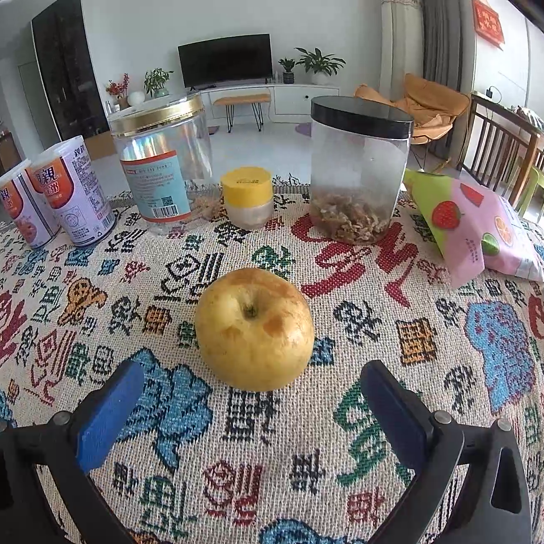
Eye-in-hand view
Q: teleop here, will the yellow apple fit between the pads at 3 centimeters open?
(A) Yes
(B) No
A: B
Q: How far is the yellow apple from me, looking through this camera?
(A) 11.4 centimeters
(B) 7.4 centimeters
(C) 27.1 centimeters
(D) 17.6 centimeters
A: A
